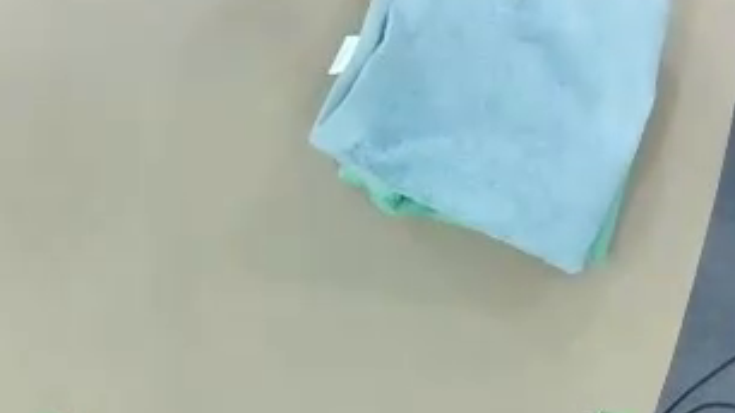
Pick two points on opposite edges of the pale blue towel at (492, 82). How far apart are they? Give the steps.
True span ~ 18.5 cm
Edges: (362, 33), (640, 139)
Apparent span = sqrt((640 - 362)**2 + (139 - 33)**2) = 298 px
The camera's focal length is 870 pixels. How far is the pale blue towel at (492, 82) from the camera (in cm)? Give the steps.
Distance from the camera = focal length * true span / apparent span = 870 * 18.5 / 298 = 54.0 cm
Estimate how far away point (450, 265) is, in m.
0.542
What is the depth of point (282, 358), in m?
0.559
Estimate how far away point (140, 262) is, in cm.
59.6
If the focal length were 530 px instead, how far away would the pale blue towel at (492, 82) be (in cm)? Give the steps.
Distance from the camera = focal length * true span / apparent span = 530 * 18.5 / 298 = 32.9 cm
